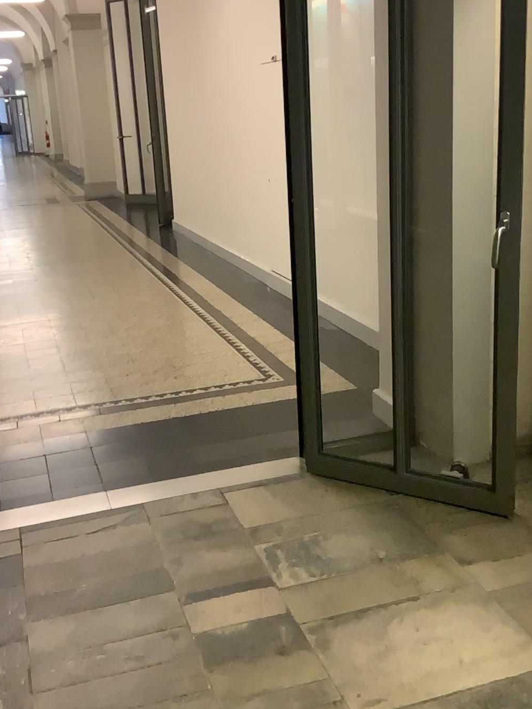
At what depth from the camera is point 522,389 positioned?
116 inches

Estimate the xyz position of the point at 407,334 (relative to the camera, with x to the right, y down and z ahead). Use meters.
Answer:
(0.56, -0.08, 3.33)

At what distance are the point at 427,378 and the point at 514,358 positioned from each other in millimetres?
570

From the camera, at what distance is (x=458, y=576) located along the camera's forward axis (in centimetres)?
267

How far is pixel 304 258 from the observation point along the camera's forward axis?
3.18 m

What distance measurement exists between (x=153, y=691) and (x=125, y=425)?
193 centimetres

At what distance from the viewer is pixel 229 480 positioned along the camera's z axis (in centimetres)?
340

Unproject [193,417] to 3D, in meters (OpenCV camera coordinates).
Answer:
(-0.35, 0.31, 4.10)

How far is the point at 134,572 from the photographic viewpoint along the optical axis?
9.08ft

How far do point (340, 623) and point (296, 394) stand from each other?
3.51ft

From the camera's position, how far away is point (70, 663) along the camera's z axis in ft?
7.69

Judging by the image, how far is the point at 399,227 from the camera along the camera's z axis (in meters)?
3.00

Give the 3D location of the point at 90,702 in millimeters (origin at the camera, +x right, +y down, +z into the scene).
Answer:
(-449, 889, 2194)

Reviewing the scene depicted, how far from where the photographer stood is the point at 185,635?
2439 millimetres

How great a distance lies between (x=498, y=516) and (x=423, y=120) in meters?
1.45

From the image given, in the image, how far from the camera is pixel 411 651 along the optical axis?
2.34 m

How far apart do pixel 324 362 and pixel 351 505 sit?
2.44ft
